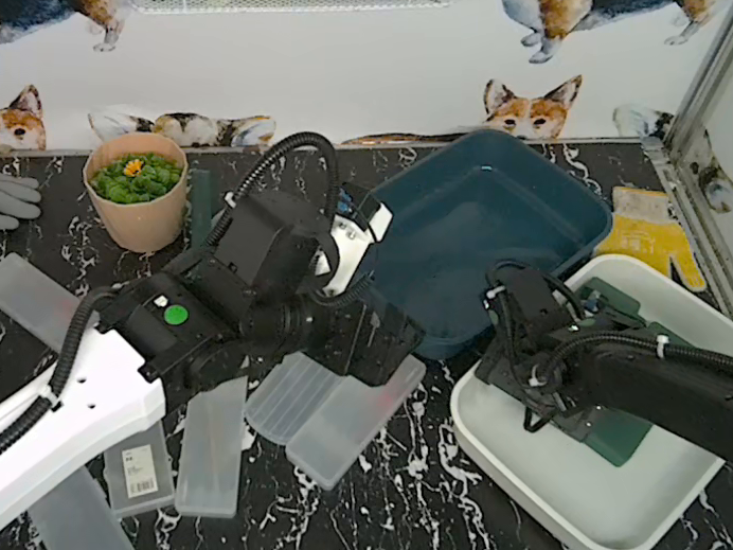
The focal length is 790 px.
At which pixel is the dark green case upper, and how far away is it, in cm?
(206, 169), 122.1 cm
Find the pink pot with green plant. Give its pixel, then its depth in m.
(138, 182), 1.033 m
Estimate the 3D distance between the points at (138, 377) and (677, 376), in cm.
39.1
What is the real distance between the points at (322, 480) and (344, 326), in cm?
33.0
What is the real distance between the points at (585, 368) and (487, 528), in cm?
30.5
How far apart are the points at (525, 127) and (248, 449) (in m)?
0.69
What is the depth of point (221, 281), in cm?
55.6
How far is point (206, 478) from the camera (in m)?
0.89
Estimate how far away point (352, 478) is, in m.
0.90
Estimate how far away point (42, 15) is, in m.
1.10
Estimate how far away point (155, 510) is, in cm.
88.2
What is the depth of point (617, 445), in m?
0.90
